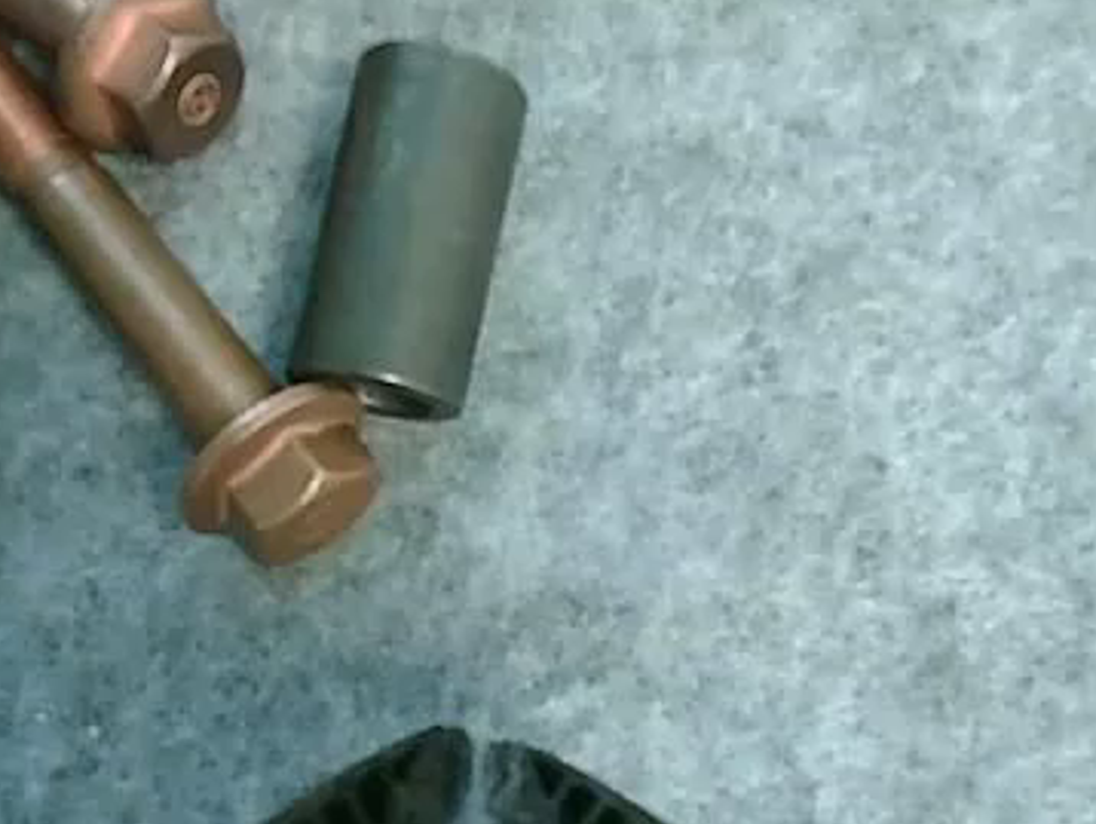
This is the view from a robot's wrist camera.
What's the physical length of the sleeve?
=> around 1.4 inches
Check whether the width of the sleeve is under 1.4 inches. Yes or no?
=> yes
Tell me the distance from the viewpoint to the sleeve.
=> around 5.2 inches
